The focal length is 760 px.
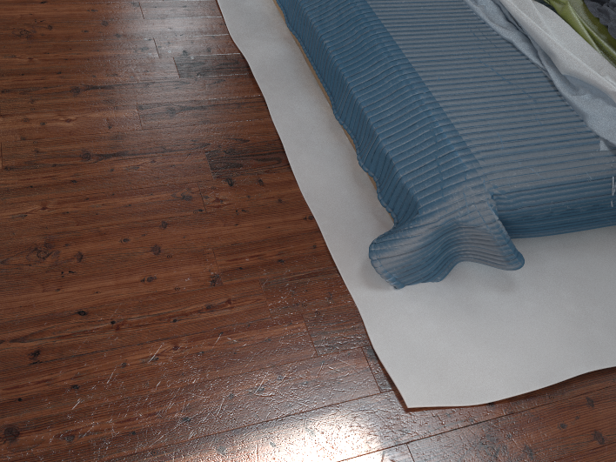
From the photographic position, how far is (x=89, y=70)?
2.63 m

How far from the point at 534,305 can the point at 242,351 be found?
2.67ft

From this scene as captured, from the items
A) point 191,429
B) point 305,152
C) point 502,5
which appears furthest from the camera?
point 502,5

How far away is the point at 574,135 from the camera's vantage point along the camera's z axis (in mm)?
2249

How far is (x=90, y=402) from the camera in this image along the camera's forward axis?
1.79 m

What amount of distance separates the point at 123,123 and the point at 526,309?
1.37 m

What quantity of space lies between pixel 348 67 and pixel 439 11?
476 mm

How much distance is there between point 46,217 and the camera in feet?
7.04

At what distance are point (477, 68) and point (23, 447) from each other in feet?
5.51

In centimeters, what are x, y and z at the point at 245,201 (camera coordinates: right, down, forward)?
(-18, -9, 229)

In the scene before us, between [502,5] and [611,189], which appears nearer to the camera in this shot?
[611,189]

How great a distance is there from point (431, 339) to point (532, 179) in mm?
532

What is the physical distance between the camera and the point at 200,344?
1930mm

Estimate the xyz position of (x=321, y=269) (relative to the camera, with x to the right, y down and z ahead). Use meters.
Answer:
(0.04, 0.10, 2.15)

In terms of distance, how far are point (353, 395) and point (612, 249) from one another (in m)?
1.01

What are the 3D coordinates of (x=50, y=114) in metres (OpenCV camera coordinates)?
(-0.82, -0.37, 2.44)

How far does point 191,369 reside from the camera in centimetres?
188

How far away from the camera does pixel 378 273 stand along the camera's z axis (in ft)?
6.86

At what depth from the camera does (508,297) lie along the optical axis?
2143 mm

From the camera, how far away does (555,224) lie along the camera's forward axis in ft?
7.28

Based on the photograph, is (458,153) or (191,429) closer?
(191,429)

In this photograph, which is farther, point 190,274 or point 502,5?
point 502,5

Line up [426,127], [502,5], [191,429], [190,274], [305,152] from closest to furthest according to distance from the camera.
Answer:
[191,429], [190,274], [426,127], [305,152], [502,5]
